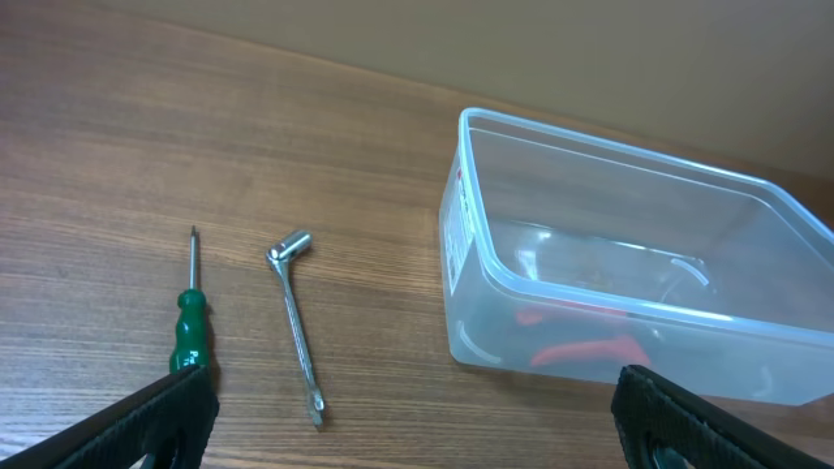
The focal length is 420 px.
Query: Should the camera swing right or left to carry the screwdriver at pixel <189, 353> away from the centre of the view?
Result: right
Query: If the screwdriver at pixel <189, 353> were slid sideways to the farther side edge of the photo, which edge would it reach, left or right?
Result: right
